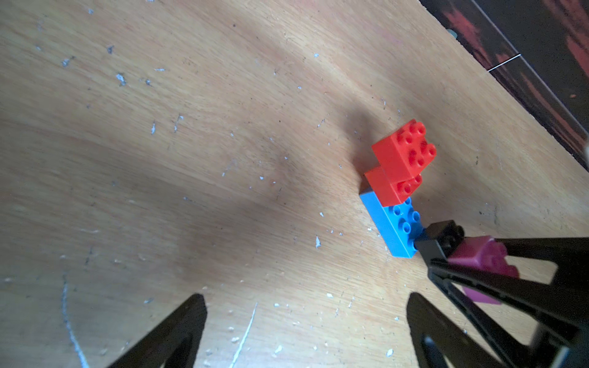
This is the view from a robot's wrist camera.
The blue brick at pixel <397, 221> won't move. To reach it, does the lego at pixel <403, 152> go up or down in the image? Format: JSON

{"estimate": "down"}

Is rightward gripper motion going to take it toward the blue brick at pixel <397, 221>? Format: JSON

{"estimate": true}

Based on this photo, does the lego at pixel <403, 152> appear right of the end effector? Format: JSON

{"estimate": true}

Moving the gripper 40 mm ahead, are its fingertips left short of the blue brick at pixel <397, 221>? Format: JSON

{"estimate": true}

